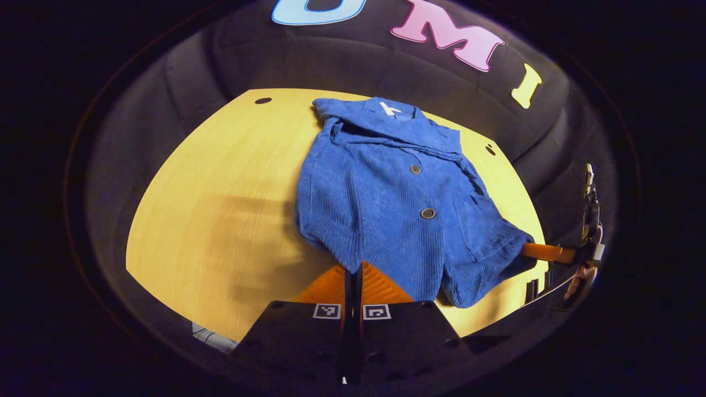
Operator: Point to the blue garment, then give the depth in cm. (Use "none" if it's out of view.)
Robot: (386, 204), 25 cm
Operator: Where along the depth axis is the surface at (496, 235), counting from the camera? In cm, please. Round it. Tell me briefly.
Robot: Depth: 24 cm.
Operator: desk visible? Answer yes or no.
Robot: yes
